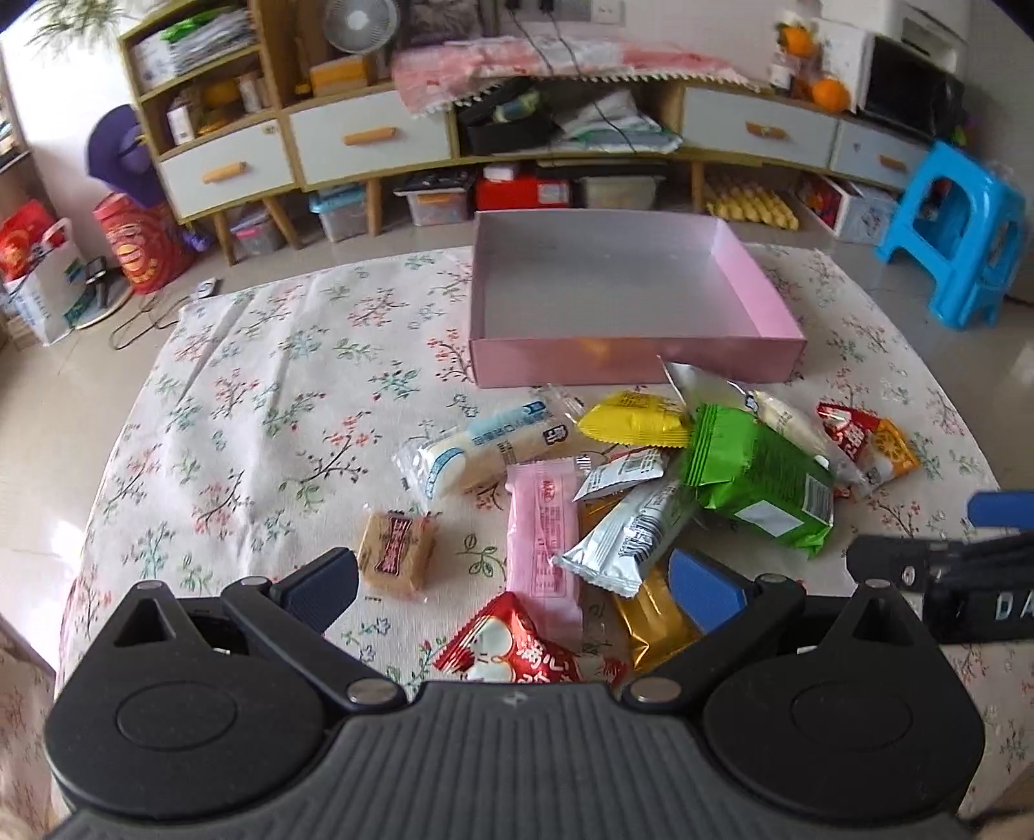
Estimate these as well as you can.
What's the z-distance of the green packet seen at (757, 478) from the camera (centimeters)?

~21.4 cm.

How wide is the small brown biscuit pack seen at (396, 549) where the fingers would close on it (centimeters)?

~3.8 cm.

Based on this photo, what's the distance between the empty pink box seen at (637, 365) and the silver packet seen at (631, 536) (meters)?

~0.150 m.

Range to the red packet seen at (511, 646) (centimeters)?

~20.7 cm.

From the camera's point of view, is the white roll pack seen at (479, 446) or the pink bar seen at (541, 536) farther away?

The white roll pack.

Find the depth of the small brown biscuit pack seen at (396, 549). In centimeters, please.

~24.8 cm.

